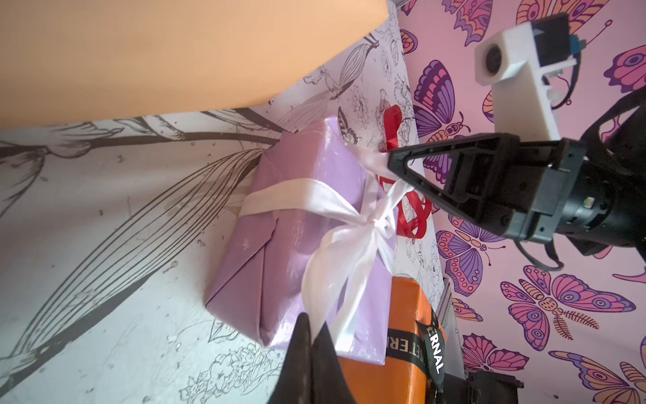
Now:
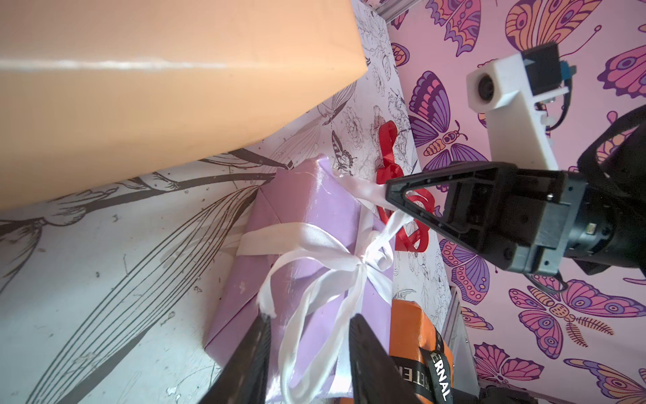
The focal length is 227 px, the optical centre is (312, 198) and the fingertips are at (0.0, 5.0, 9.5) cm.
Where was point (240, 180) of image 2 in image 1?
[247, 141]
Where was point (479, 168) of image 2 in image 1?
[482, 138]
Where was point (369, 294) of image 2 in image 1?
[374, 259]
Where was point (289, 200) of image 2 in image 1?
[296, 158]
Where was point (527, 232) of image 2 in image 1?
[524, 199]
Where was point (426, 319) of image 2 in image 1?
[423, 296]
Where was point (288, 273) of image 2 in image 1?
[295, 226]
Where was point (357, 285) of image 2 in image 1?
[364, 246]
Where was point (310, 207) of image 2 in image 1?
[318, 164]
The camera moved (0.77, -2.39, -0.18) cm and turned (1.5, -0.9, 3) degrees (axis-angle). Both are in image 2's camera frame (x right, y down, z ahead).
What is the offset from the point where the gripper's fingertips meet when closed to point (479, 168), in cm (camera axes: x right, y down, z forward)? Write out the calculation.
In image 1: (482, 138)
Lens distortion: small
Corrected for the turn = (482, 138) rotated by (-1.5, 0.9, -3) degrees = (483, 135)
Parallax in y = 135 − 168 = -33 px
Pixels from centre = 135 − 198 = -63 px
Depth = (focal length × move down − pixels from centre × move ahead) / parallax = (227 × (-2.39) − (-63) × (-0.18)) / (-33) = (-542.53 − 11.34) / (-33) = -553.87 / (-33) = 16.8 cm
Right of the camera ≈ 12.5 cm
Down from the camera ≈ -2.1 cm
Offset = (right, down, depth) − fingertips = (12.5, -2.1, 16.8) − (0.0, 5.0, 9.5) = (12.5, -7.1, 7.3) cm
Would closing now pinch that exact spot? no
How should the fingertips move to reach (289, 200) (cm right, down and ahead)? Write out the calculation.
In image 1: (296, 158)
Lens distortion: small, but non-square pixels can throw off triangulation
Depth by eye ≈ 16.6 cm
Right of the camera = (x − centre x) × depth / focal length = (289 − 312) × 16.6 / 227 = -1.7 cm
Down from the camera = (y − centre y) × depth / focal length = (200 − 198) × 16.6 / 227 = 0.1 cm
Offset = (right, down, depth) − fingertips = (-1.7, 0.1, 16.6) − (0.0, 5.0, 9.5) = (-1.7, -4.9, 7.1) cm
Would closing now pinch that exact spot? no
